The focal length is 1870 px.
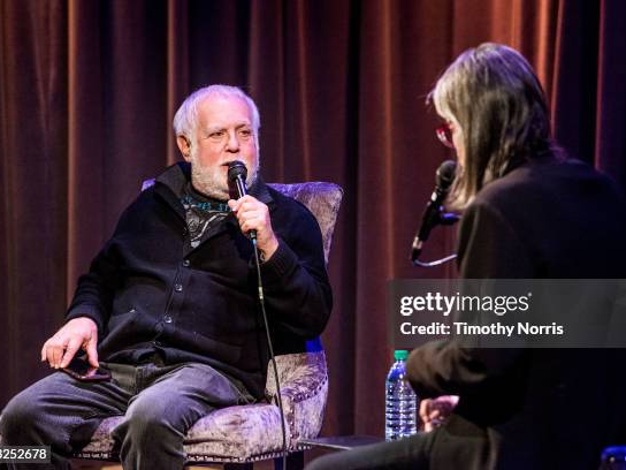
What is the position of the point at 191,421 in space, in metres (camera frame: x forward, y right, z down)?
(5.04, -0.33, 0.50)

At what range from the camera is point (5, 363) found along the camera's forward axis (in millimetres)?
7780

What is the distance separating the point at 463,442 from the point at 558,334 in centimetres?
28

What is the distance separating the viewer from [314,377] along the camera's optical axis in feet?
18.6

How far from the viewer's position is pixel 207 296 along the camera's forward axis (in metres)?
5.71

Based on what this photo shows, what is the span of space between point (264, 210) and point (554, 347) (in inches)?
80.5

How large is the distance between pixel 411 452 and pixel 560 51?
2817mm

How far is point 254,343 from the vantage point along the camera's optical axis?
18.7 feet

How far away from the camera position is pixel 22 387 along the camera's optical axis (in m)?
7.80

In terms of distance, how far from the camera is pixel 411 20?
288 inches

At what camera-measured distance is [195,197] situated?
6.25 metres

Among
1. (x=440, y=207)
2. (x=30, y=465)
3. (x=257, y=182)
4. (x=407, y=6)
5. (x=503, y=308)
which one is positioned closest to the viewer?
(x=503, y=308)

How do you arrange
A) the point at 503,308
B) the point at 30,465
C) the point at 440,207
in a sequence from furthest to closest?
the point at 30,465, the point at 440,207, the point at 503,308

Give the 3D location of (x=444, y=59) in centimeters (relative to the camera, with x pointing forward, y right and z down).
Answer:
(724, 51, -68)

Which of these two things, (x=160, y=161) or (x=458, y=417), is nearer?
(x=458, y=417)

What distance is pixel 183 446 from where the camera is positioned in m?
5.00

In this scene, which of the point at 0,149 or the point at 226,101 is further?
the point at 0,149

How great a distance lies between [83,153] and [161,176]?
1503 mm

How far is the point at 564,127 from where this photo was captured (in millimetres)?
6112

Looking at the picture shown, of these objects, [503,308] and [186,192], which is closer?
[503,308]

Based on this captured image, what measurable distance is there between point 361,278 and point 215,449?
2474 mm

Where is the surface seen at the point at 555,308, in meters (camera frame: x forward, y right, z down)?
(3.37, 0.44, 0.13)

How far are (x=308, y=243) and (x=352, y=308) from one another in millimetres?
1799
